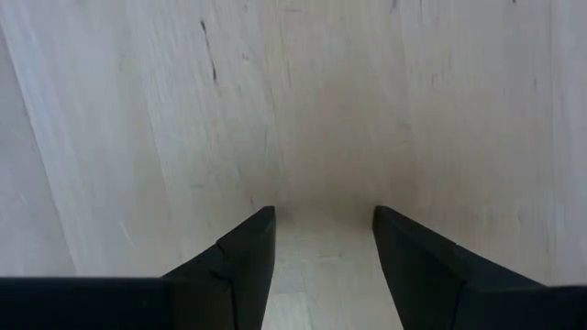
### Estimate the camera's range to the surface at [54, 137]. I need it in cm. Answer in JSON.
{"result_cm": 12.1}

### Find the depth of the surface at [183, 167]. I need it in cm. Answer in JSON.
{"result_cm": 12.1}

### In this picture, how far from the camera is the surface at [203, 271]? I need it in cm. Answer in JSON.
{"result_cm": 6.1}

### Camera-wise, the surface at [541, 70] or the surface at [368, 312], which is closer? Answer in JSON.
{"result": "surface at [541, 70]"}

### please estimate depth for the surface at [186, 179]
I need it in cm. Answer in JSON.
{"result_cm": 12.2}

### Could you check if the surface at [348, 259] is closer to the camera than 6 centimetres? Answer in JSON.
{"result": false}

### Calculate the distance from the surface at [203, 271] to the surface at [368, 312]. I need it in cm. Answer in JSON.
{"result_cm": 9.5}

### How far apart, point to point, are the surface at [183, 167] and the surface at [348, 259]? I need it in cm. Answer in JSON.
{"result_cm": 7.9}

